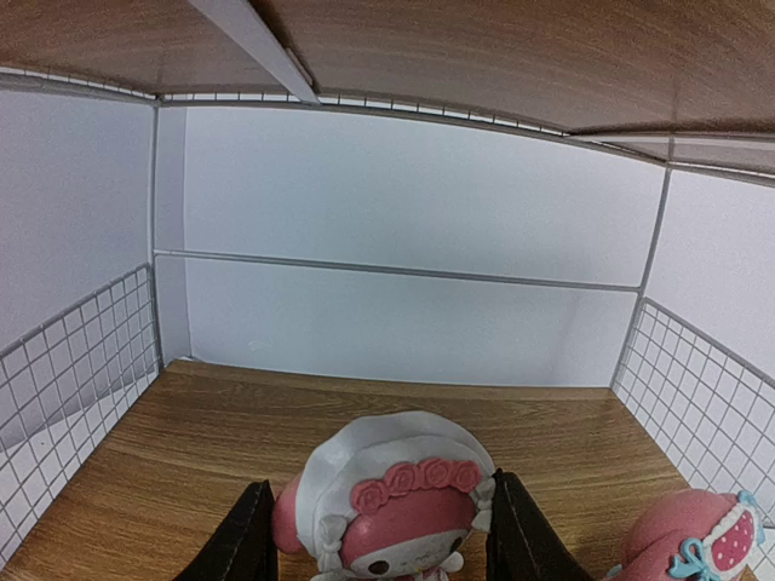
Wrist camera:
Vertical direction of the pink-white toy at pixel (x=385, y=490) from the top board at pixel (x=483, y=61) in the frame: down
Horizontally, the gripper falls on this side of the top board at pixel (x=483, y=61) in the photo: left
